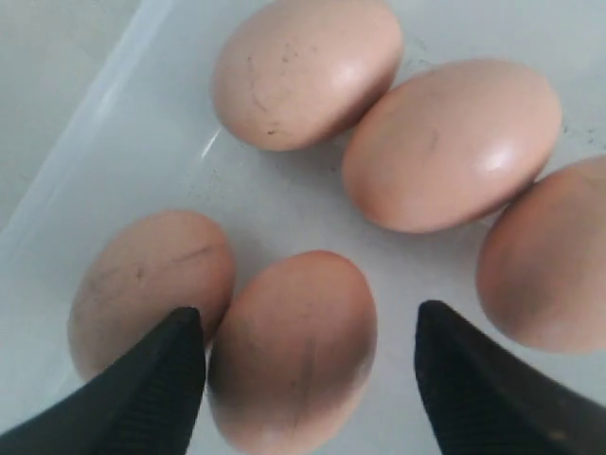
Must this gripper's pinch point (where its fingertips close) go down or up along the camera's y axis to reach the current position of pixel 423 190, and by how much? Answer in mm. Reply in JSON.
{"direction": "up", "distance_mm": 38}

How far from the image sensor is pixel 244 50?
0.435 ft

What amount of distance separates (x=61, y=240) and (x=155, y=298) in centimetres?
7.8

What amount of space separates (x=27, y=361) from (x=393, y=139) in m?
0.156

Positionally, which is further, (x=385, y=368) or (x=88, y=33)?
(x=88, y=33)

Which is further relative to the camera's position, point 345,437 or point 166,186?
point 166,186

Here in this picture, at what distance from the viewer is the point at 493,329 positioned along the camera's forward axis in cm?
15.2

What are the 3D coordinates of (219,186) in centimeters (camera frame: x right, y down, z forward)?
(-3.0, -0.8, 17.2)

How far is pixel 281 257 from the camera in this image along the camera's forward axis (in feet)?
0.544

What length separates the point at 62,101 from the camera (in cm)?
18.7

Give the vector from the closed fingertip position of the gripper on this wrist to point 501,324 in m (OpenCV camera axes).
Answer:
(0.050, -0.004, 0.000)

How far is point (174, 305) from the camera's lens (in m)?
0.123

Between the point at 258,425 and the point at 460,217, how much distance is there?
7.1cm

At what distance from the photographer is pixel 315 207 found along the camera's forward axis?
6.53 inches

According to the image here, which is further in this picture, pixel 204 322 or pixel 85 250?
pixel 85 250

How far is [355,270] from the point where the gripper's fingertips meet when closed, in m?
0.024

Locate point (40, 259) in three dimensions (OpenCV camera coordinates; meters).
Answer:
(-0.100, 0.019, 0.180)

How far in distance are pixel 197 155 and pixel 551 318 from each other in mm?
126

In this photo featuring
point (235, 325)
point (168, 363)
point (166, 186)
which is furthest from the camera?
point (166, 186)

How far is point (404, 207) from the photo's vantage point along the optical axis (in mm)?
121

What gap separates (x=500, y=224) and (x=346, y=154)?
0.046 metres

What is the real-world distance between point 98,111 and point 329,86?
0.104 meters

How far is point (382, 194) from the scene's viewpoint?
0.408ft

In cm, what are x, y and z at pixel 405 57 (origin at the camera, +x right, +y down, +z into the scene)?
(3.7, -5.4, 16.8)

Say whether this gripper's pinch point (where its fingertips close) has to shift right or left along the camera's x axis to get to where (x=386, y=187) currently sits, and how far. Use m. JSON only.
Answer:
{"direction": "right", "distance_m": 0.021}

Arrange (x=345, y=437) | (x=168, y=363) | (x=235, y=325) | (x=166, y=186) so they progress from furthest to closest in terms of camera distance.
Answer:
(x=166, y=186) → (x=345, y=437) → (x=235, y=325) → (x=168, y=363)

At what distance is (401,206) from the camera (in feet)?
0.399
